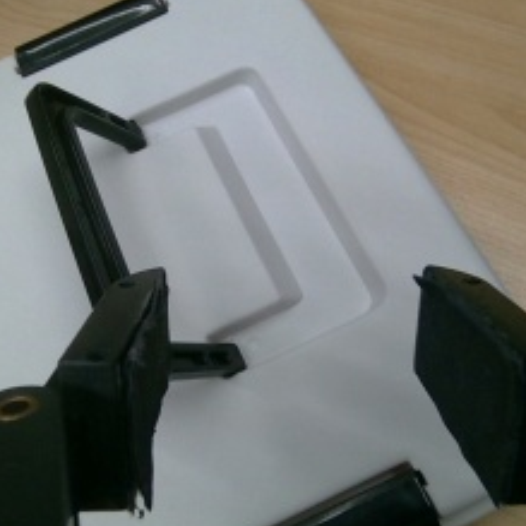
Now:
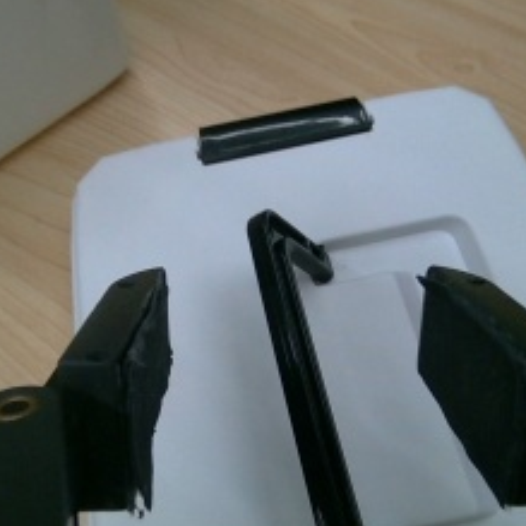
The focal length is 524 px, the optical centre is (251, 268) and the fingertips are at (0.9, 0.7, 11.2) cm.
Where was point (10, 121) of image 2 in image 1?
out of view
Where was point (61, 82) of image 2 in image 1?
out of view
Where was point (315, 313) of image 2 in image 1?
[127, 179]
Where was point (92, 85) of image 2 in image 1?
out of view
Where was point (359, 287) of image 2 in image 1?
[167, 147]
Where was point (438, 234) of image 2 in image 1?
[238, 88]
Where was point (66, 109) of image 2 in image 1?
out of view
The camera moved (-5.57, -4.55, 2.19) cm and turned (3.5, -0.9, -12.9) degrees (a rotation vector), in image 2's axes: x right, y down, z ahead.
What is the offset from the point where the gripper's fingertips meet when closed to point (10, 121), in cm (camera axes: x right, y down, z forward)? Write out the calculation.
In image 1: out of view, so can't triangulate
Estimated depth ≈ 22.6 cm
Right of the camera = (x - centre x) × depth / focal length = (10 - 251) × 22.6 / 524 = -10.4 cm
Down from the camera = (y - centre y) × depth / focal length = (121 - 268) × 22.6 / 524 = -6.3 cm
From the fingertips = (right, down, depth) - fingertips = (-10.4, -6.3, 22.6) - (0.9, 0.7, 11.2) = (-11.3, -7.0, 11.4) cm
Between the fingers? no
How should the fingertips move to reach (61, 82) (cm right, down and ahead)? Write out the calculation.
In image 1: out of view, so can't triangulate
Estimated depth ≈ 23.1 cm
Right of the camera = (x - centre x) × depth / focal length = (61 - 251) × 23.1 / 524 = -8.4 cm
Down from the camera = (y - centre y) × depth / focal length = (82 - 268) × 23.1 / 524 = -8.2 cm
From the fingertips = (right, down, depth) - fingertips = (-8.4, -8.2, 23.1) - (0.9, 0.7, 11.2) = (-9.3, -8.9, 11.9) cm
Between the fingers? no
